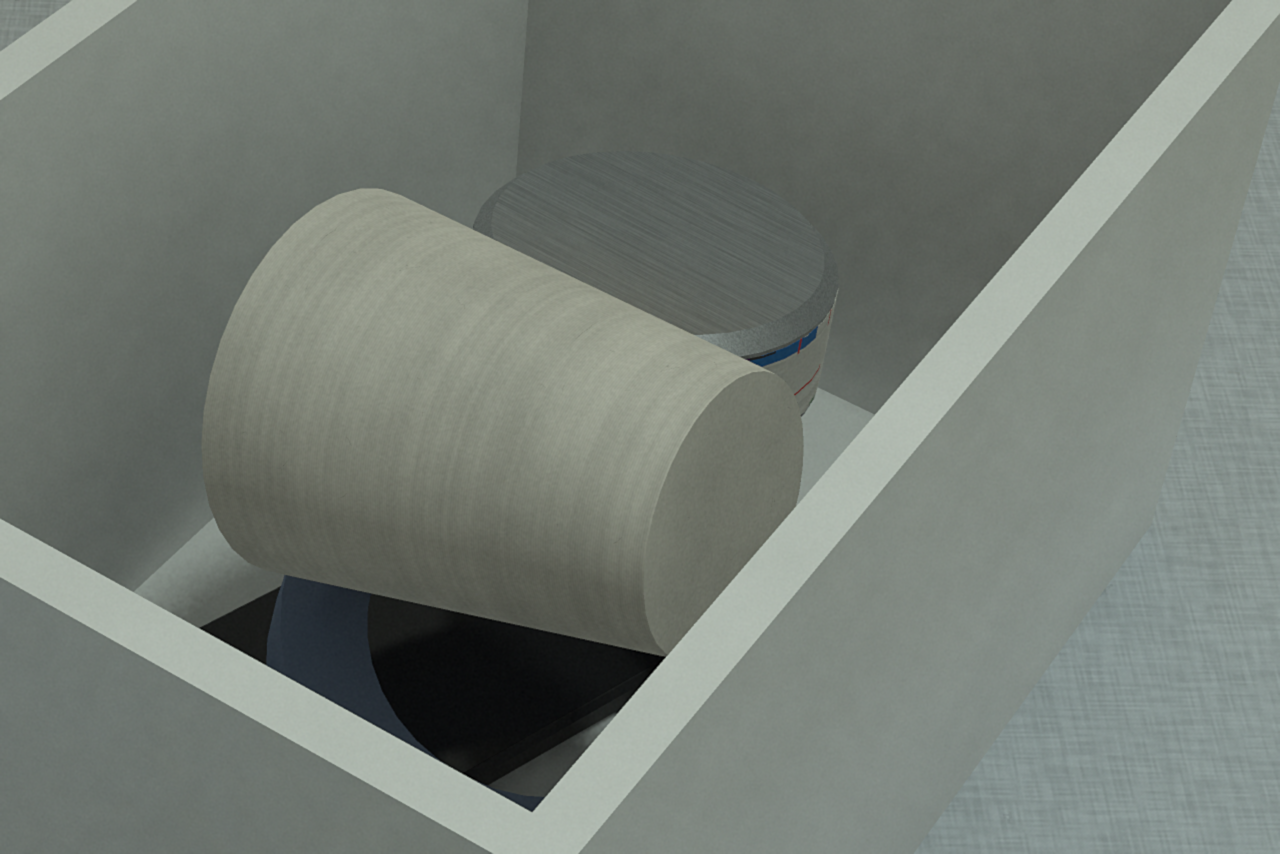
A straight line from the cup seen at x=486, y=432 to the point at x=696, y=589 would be 2.0 inches long.
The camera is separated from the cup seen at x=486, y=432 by 22.5 inches.
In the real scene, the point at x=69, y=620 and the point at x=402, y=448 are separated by 4.3 inches, point to point.
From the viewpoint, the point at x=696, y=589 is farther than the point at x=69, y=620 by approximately 3.9 inches.
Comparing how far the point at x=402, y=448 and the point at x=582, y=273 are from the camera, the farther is the point at x=582, y=273.
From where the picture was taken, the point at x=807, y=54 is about 28.3 inches away.
